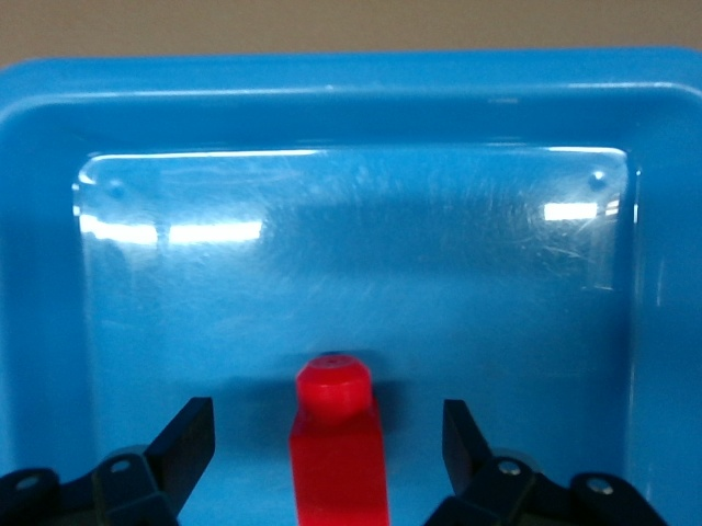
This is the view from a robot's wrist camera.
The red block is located 0.025 meters from the end effector's fingertips.
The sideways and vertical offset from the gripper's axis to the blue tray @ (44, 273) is 0.101 meters to the left and 0.061 meters up.
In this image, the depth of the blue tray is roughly 0.151 meters.
